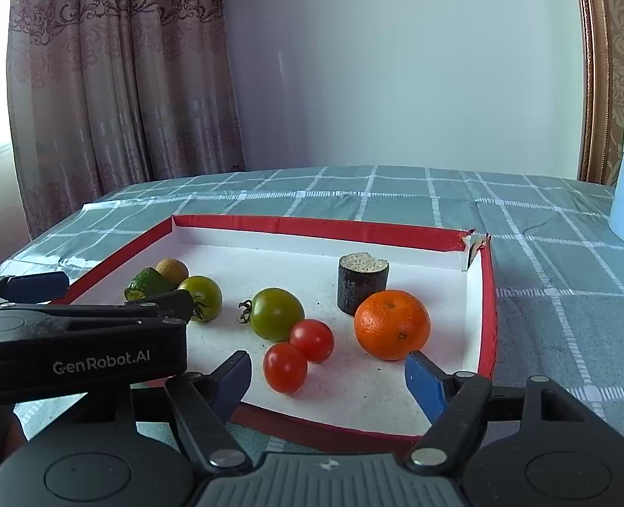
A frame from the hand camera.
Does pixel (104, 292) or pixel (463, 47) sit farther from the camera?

pixel (463, 47)

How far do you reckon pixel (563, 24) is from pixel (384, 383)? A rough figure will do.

106 cm

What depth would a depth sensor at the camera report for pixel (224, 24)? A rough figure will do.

112 cm

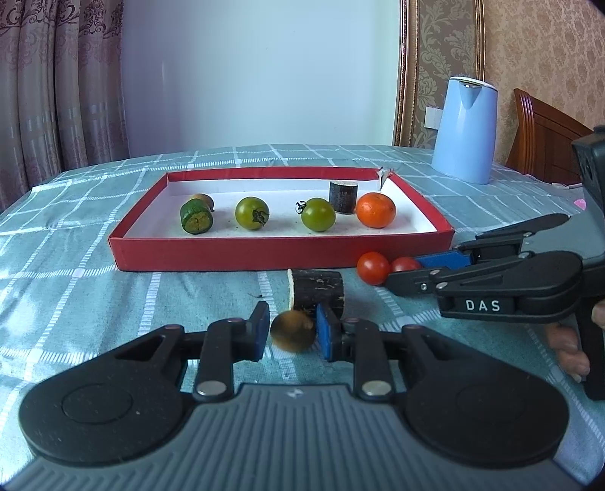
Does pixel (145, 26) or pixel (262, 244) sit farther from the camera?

pixel (145, 26)

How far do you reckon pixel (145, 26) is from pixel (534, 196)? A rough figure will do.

157 cm

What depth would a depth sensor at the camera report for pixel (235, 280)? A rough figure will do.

22 cm

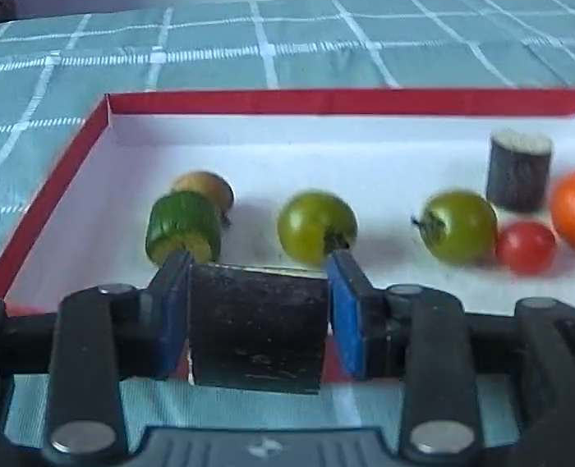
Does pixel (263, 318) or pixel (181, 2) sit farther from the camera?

pixel (181, 2)

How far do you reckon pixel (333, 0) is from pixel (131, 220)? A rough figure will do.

43 cm

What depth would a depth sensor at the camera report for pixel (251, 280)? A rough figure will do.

14 cm

